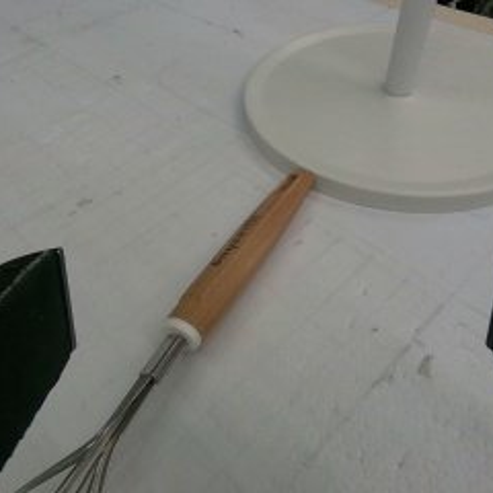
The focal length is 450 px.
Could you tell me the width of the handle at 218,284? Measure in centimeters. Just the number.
1.8

